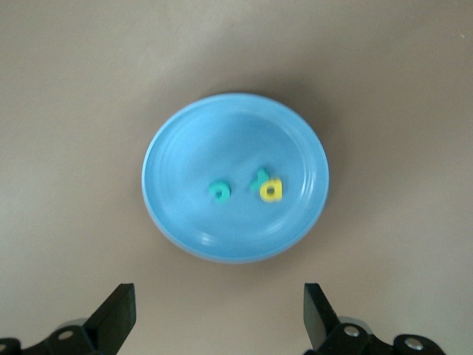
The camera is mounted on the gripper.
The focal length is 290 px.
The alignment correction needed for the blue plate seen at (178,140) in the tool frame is 52 millimetres to the left and 92 millimetres up.
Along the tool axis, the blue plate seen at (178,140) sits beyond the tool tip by 140 millimetres.
